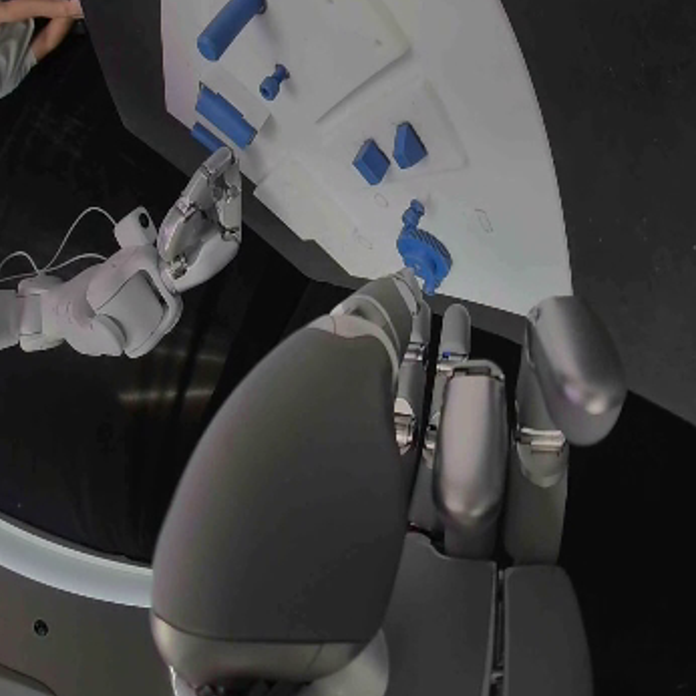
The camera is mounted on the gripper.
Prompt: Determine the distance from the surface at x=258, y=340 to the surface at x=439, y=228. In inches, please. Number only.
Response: 42.2

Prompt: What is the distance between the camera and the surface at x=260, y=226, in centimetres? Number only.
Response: 58.8

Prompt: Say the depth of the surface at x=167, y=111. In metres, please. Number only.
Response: 0.296

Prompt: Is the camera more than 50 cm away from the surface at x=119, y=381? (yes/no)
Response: Yes

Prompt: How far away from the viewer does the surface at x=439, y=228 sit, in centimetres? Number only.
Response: 22.7

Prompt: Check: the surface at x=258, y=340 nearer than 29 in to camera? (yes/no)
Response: No

